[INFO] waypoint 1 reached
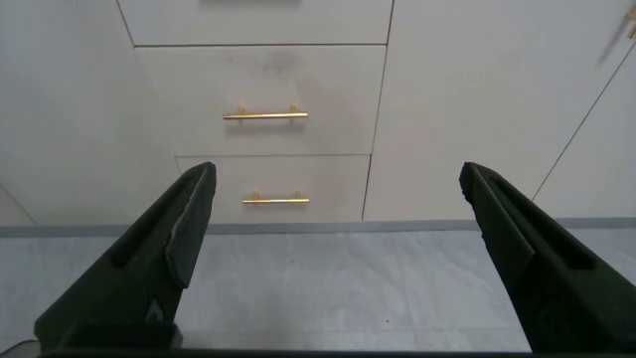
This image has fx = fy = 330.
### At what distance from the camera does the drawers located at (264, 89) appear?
about 56.3 cm

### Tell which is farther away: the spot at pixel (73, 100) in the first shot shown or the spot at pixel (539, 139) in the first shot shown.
the spot at pixel (539, 139) in the first shot shown

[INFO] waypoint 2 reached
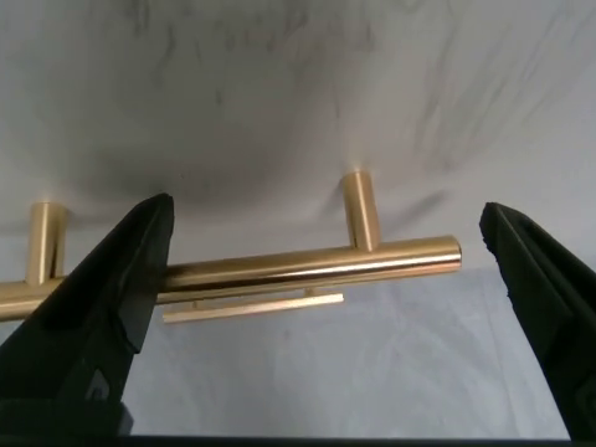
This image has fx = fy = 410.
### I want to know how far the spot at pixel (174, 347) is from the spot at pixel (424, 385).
about 33.2 cm

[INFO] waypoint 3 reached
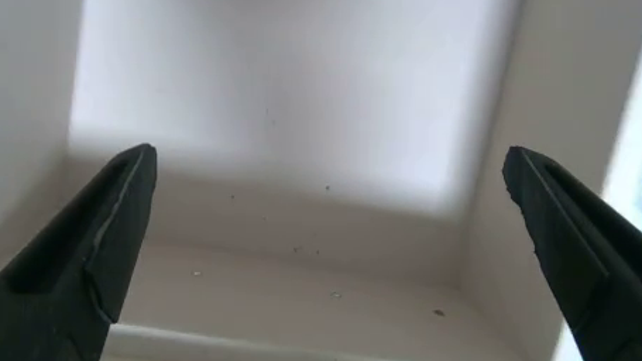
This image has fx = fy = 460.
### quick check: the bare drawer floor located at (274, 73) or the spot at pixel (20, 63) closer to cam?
the spot at pixel (20, 63)

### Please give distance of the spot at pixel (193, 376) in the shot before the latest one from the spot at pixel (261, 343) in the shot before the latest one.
about 9.4 cm

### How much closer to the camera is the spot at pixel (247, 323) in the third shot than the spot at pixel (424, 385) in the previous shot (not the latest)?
29.1 cm

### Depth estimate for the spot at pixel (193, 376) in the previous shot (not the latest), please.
about 51.1 cm

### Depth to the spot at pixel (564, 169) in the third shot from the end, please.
about 74.0 cm

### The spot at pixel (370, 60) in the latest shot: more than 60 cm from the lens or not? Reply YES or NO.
NO

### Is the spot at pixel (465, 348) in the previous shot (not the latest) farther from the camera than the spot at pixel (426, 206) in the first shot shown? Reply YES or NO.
NO

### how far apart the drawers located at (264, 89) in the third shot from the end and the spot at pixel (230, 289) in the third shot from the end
about 49.7 cm

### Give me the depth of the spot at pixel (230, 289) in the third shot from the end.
about 79.2 cm

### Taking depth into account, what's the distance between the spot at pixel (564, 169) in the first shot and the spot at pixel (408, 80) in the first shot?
about 46.7 cm

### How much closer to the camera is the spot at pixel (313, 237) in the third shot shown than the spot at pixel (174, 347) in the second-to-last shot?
14.1 cm

